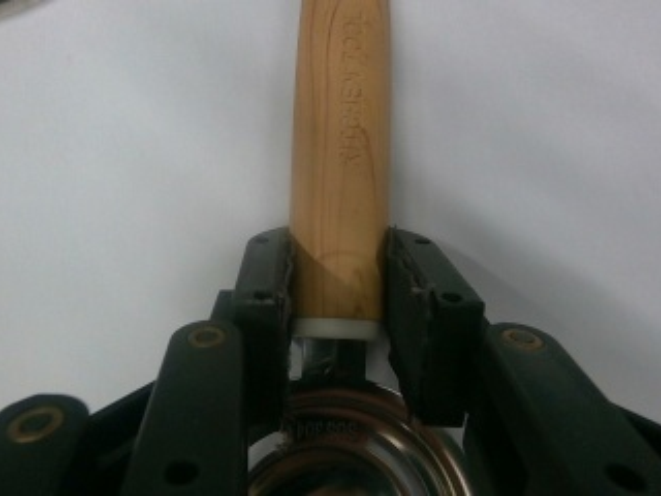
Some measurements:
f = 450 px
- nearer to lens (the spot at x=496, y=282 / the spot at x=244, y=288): the spot at x=244, y=288
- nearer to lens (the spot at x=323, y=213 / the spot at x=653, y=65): the spot at x=323, y=213
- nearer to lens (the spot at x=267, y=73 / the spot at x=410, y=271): the spot at x=410, y=271
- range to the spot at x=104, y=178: 11.7 cm
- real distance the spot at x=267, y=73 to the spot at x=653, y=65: 10.1 cm
